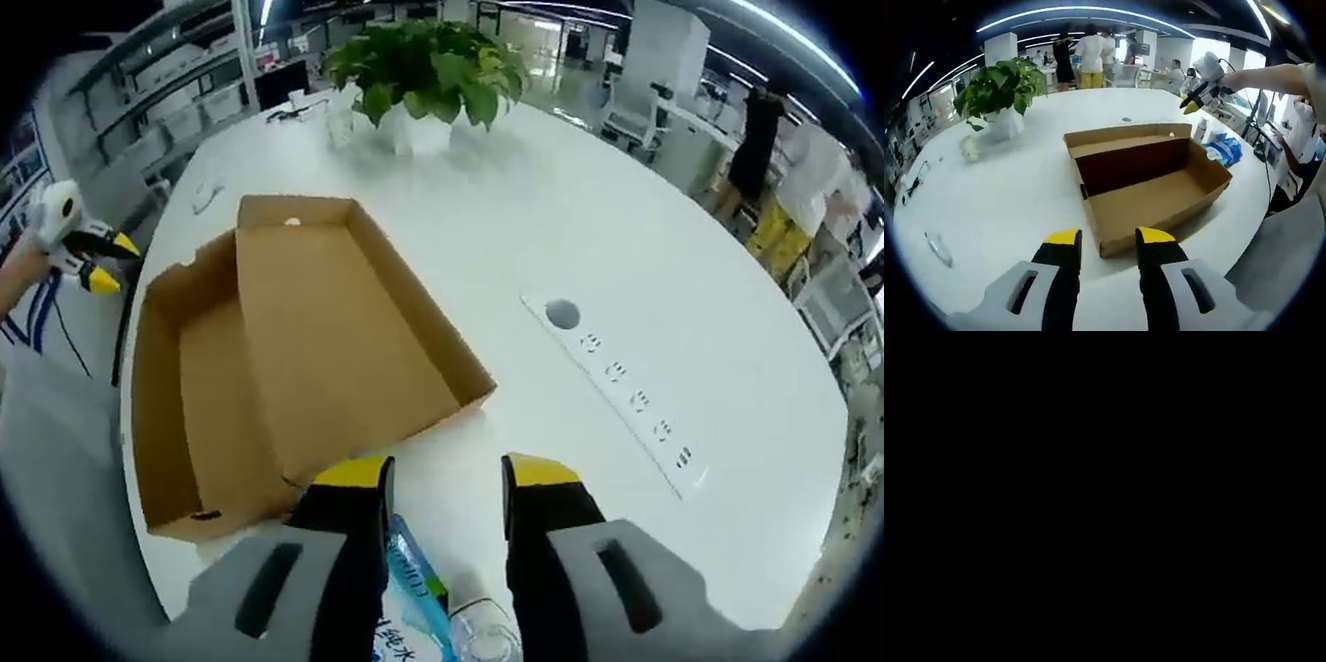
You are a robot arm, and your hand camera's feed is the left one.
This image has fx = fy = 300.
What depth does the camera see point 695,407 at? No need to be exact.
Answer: 244 mm
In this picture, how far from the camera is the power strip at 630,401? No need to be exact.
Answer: 257 mm
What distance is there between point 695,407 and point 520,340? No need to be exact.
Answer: 228 mm
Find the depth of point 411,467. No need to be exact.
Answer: 235 mm
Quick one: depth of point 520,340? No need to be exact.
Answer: 301 mm
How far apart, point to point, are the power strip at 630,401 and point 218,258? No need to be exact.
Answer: 490 mm
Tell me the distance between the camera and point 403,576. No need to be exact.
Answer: 157 mm
